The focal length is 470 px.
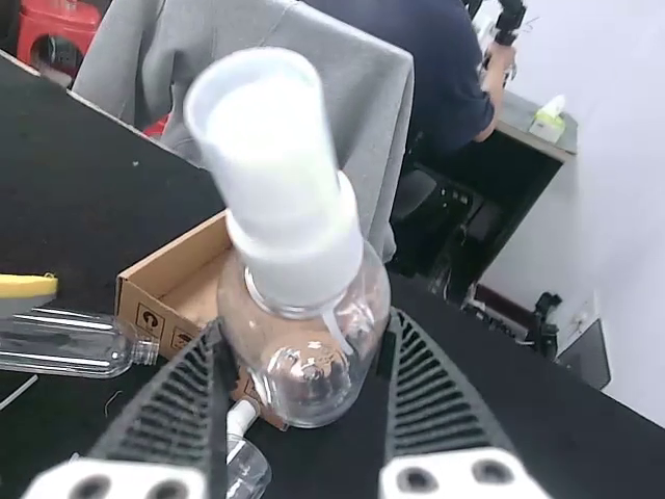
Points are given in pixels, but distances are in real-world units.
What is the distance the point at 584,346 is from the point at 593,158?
614mm

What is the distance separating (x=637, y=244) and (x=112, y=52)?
1.231 m

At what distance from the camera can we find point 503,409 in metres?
0.424

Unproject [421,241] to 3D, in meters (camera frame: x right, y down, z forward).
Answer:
(0.320, -0.009, 1.571)

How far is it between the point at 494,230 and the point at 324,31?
117.9 cm

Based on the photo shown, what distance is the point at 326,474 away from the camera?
32.0 centimetres

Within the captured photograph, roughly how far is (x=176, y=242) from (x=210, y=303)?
0.204ft

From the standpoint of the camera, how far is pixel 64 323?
312 mm

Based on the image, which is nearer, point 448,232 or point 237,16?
point 237,16

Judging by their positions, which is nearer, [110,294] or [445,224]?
[110,294]

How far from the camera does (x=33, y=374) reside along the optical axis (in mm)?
307

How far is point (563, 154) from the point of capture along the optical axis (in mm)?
1379

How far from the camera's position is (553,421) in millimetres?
431

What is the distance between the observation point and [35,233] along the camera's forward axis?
1.342 feet

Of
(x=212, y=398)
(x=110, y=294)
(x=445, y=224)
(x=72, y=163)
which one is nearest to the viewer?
(x=212, y=398)

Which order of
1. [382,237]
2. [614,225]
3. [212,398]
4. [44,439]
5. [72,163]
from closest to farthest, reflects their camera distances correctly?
[212,398] → [44,439] → [72,163] → [382,237] → [614,225]

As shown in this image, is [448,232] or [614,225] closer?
[614,225]

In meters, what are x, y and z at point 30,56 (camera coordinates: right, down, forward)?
(-0.855, -0.545, 1.369)

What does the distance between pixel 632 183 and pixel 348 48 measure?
42.47 inches

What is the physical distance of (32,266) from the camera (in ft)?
1.245

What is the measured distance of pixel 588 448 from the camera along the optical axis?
419 mm

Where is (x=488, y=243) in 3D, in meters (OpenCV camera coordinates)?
(0.564, -0.002, 1.631)

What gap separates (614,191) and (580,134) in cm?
25.8
